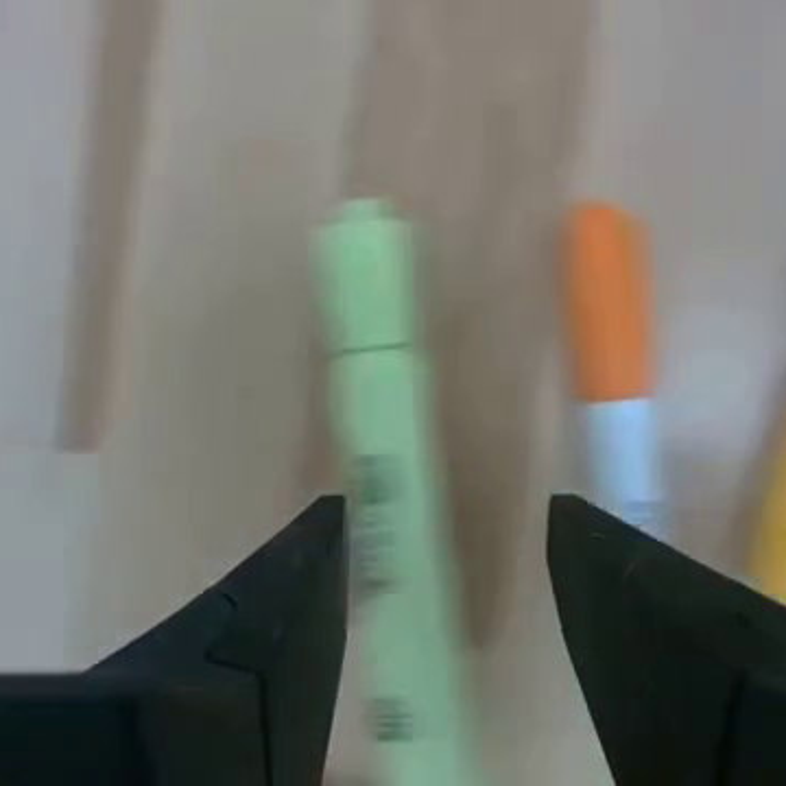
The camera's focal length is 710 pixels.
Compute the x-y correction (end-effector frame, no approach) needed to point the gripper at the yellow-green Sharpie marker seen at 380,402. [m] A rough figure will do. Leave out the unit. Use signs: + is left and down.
0.01, -0.01
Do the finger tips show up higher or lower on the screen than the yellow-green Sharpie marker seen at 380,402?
lower
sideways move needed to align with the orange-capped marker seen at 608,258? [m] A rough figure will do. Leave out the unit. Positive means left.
-0.03
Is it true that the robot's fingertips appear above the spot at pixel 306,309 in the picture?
no
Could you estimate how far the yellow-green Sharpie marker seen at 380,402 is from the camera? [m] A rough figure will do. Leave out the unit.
0.13
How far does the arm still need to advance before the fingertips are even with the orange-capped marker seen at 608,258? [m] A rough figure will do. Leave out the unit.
0.04
